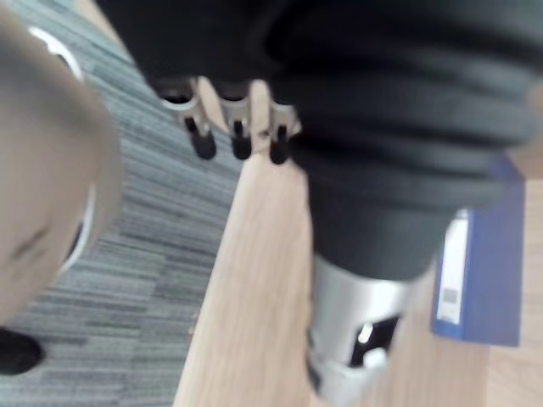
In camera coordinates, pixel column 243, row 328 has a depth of 23.2 inches.
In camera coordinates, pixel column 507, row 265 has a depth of 14.9 inches.
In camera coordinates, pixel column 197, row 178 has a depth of 24.2 inches.
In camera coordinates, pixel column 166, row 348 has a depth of 22.1 inches.
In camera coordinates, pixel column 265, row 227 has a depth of 24.9 inches.
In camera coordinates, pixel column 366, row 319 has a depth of 2.4 inches.
